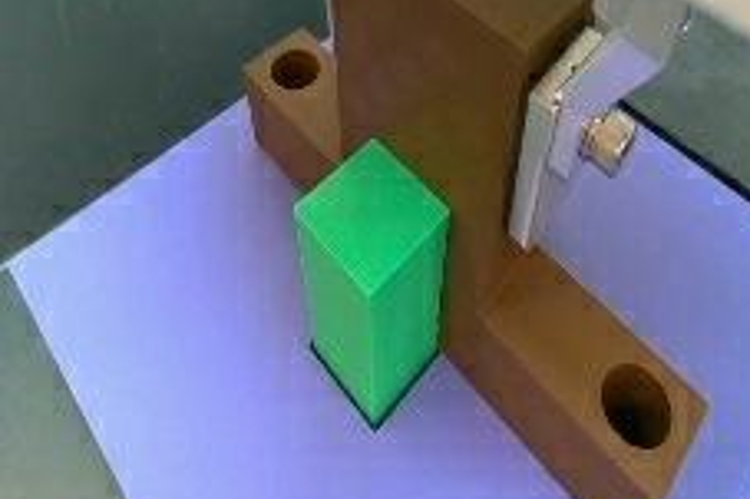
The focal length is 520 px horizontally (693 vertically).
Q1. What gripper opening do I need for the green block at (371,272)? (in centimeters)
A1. 3.8

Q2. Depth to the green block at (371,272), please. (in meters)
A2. 0.127

